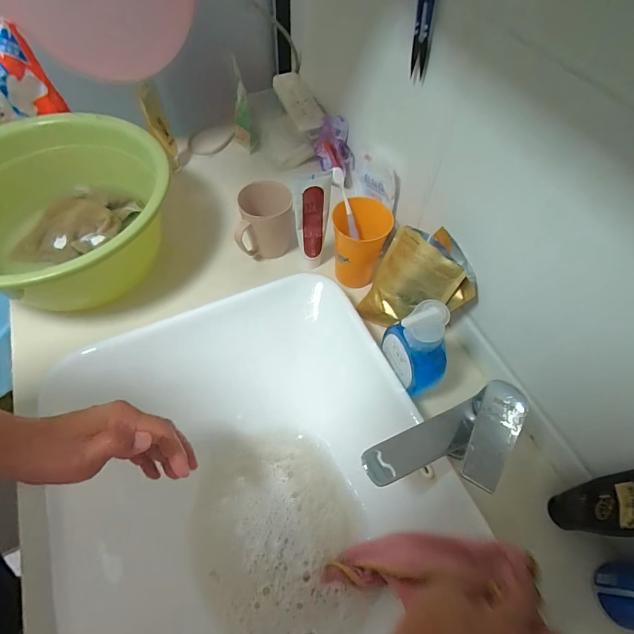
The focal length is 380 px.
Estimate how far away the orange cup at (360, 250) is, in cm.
57.9
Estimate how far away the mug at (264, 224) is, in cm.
60.7
